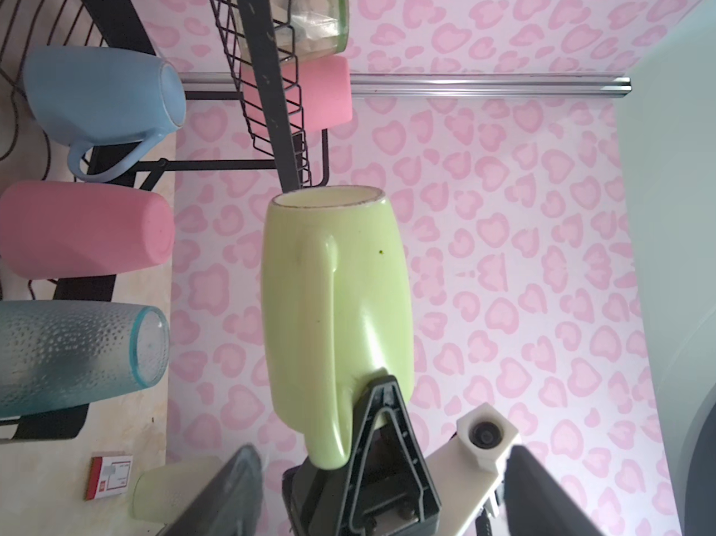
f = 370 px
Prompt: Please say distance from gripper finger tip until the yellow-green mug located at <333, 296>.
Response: The gap is 7.3 centimetres.

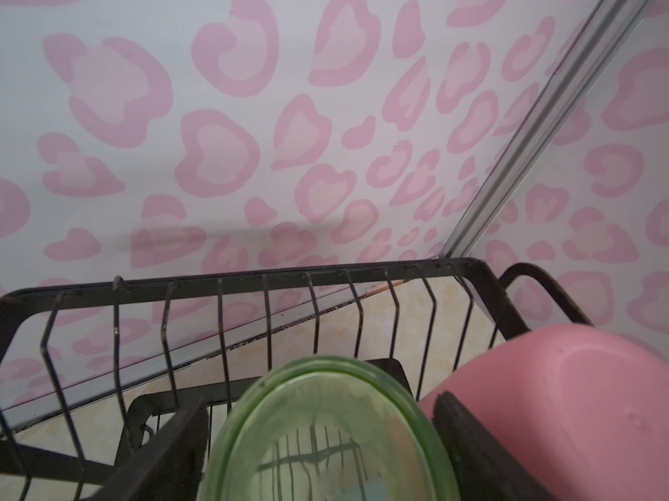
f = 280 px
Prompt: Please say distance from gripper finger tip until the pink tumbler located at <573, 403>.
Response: The gap is 7.4 centimetres.

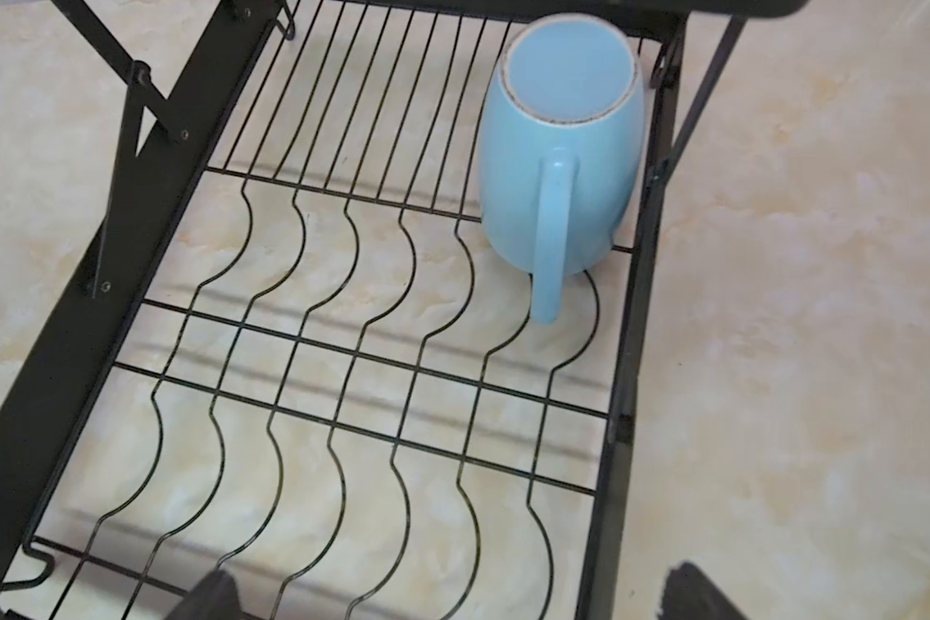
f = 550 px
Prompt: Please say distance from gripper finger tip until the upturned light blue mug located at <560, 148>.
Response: The gap is 17.2 centimetres.

